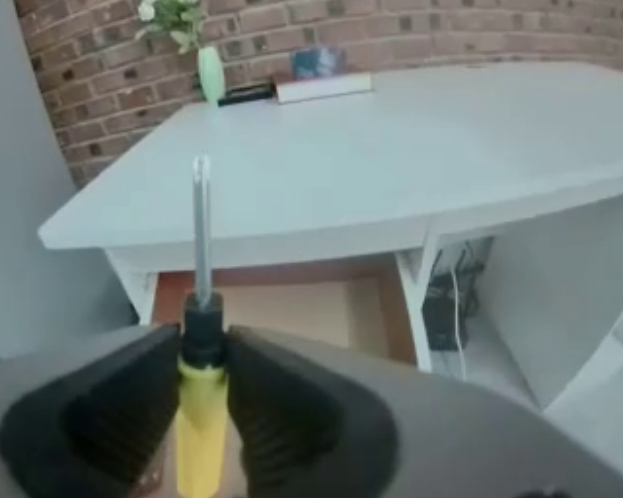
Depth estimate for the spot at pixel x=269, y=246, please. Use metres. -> 0.268 m.
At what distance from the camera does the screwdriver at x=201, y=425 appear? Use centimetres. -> 10.8 cm.
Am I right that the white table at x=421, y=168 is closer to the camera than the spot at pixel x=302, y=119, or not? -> Yep.
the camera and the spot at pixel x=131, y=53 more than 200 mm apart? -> Yep.
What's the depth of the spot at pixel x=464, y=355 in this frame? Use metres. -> 0.909 m.
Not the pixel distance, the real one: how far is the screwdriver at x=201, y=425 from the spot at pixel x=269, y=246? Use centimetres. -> 17.6 cm.
